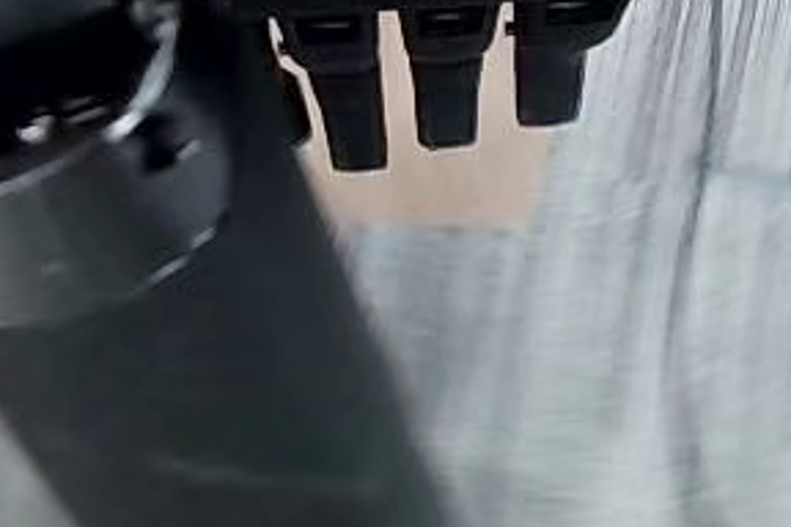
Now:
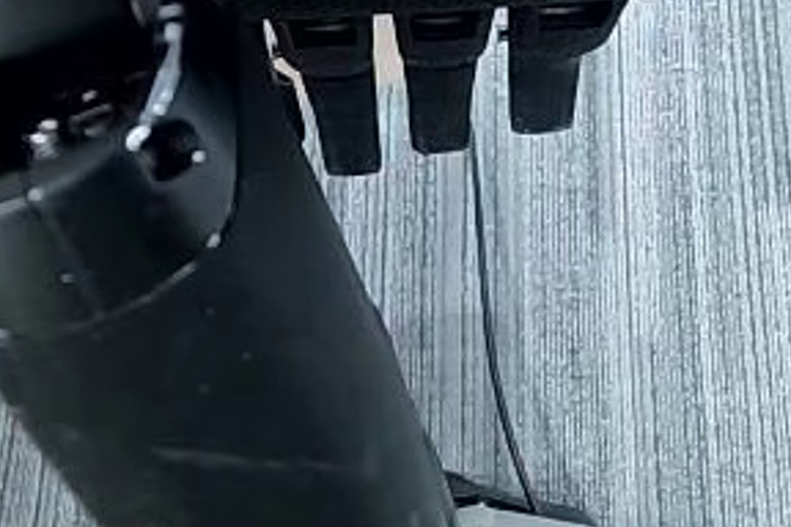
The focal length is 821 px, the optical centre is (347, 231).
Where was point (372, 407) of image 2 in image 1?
on the gripper
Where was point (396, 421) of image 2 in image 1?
on the gripper
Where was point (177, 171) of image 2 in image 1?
on the gripper
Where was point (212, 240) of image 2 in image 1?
on the gripper
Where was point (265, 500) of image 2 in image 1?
on the gripper
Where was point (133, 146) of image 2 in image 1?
moved
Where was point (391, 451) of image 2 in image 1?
on the gripper
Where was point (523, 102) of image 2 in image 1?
on the gripper
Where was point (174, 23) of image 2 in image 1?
on the gripper
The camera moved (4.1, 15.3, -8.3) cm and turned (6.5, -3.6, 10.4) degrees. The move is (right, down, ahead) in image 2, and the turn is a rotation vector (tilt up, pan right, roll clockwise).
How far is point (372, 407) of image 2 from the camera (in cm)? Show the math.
Match in image 1: it moves with the camera, so can't triangulate
Depth ≈ 9.3 cm
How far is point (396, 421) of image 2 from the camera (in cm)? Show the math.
Match in image 1: it moves with the camera, so can't triangulate
Depth ≈ 10.0 cm
